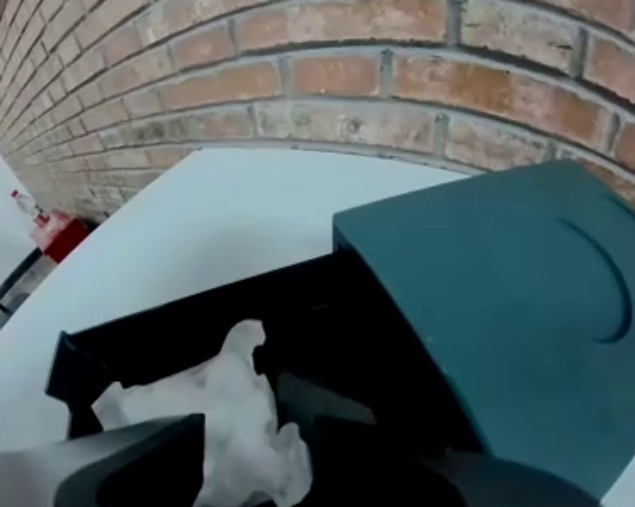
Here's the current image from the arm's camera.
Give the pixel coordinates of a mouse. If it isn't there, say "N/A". N/A
